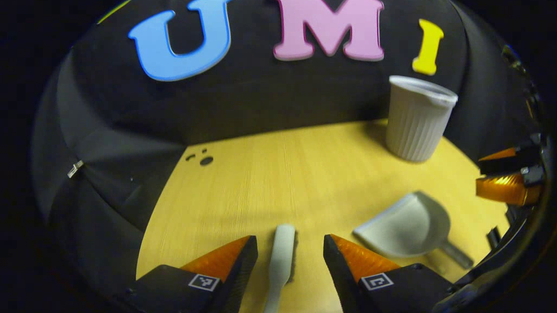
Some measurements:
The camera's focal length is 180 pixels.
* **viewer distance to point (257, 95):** 0.410 metres
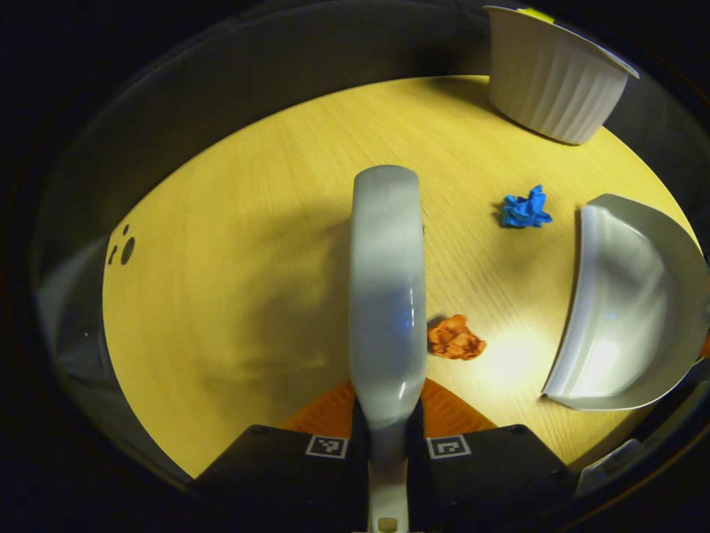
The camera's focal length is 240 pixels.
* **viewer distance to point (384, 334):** 0.091 metres
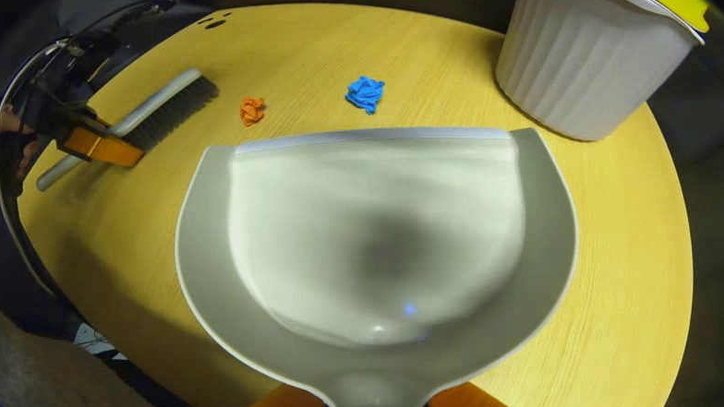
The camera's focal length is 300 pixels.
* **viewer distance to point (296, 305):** 0.155 metres
